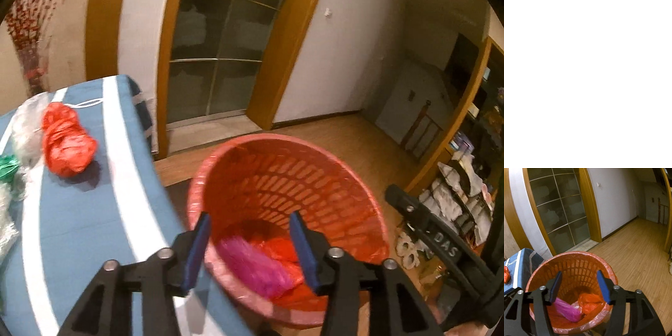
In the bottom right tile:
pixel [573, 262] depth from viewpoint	0.319 m
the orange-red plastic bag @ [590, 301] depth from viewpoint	0.328 m
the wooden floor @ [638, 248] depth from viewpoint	1.347 m
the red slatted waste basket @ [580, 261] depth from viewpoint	0.308 m
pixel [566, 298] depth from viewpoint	0.368 m
